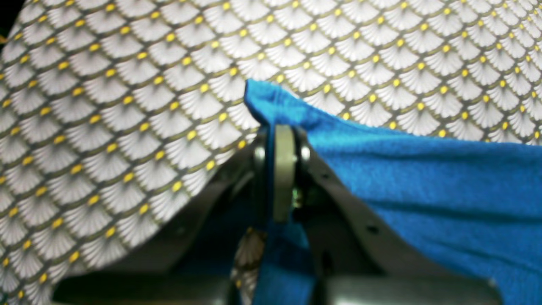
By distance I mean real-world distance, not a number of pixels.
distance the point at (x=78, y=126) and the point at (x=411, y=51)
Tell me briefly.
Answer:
About 0.288 metres, straight-line.
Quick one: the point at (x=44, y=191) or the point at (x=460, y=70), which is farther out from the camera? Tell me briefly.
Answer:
That's the point at (x=460, y=70).
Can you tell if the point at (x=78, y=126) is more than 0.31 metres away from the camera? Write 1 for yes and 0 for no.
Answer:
0
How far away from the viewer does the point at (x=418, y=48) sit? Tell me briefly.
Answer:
Estimated at 0.205 metres.
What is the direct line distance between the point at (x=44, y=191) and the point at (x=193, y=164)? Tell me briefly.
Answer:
They're about 0.112 metres apart.
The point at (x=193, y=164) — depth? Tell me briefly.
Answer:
The camera is 0.178 metres from the point at (x=193, y=164).
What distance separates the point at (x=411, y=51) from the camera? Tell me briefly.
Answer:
0.204 metres or so.
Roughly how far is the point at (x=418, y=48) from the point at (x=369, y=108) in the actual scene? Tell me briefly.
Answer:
My estimate is 0.077 metres.
